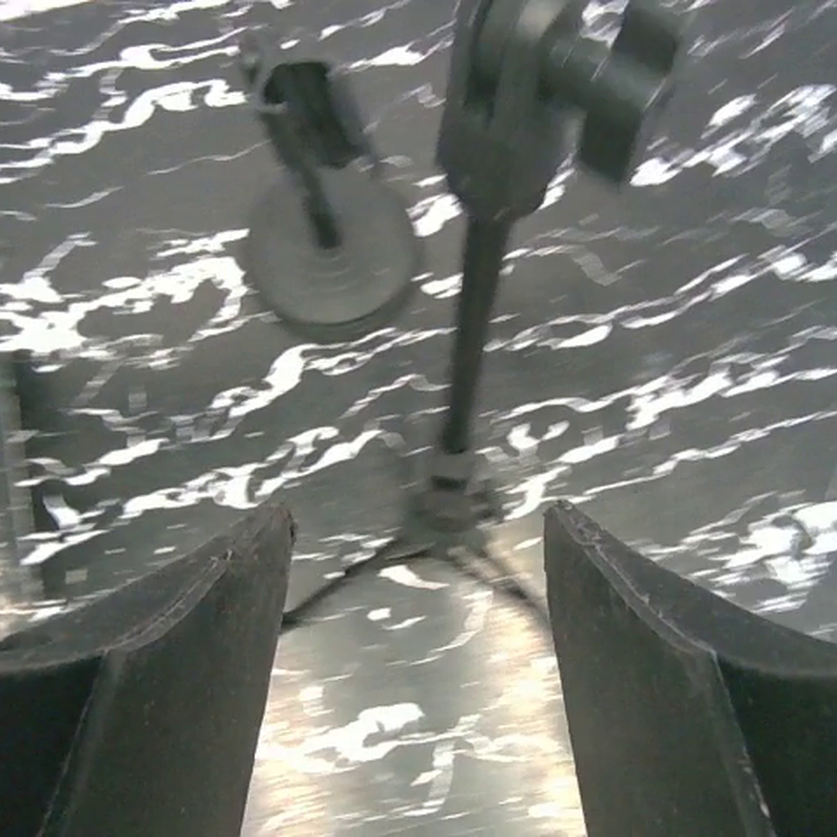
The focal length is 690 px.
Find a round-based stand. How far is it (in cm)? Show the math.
Position in the image: (335, 295)
Edge pixels: (247, 275), (416, 238)
Size in pixels = √((416 - 247)² + (275 - 238)²) = 173 px
True size ≈ 10.8 cm
Distance = focal length · true size / size in pixels = 690 · 10.8 / 173 = 43.1 cm
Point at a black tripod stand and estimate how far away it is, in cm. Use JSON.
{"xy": [529, 74], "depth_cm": 11.3}
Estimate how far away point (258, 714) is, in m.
0.122
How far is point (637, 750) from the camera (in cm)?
8.4
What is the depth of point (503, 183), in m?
0.126
